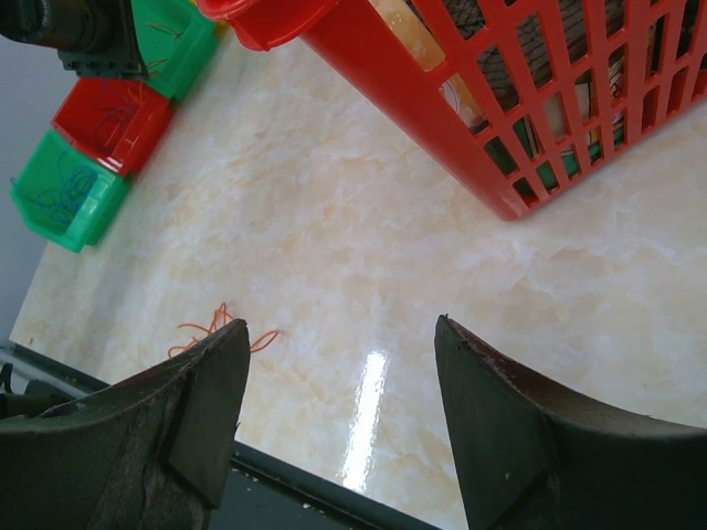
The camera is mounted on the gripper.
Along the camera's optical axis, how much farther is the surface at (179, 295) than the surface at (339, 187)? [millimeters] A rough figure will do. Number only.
80

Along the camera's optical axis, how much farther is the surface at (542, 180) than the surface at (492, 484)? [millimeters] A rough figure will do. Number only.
155

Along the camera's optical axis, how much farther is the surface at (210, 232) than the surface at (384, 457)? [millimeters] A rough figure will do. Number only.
185

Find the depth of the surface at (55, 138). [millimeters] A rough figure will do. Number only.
650

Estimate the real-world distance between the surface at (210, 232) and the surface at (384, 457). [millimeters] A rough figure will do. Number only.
306

